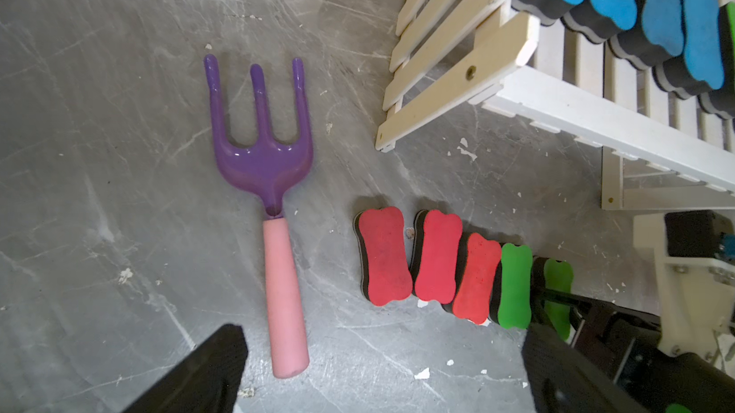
the purple garden fork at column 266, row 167 L/R of the jaws: left
gripper approach distance the purple garden fork: 14.3 centimetres
the red eraser at column 379, row 225 offset from the fingertips along pointing direction: 13.5 centimetres
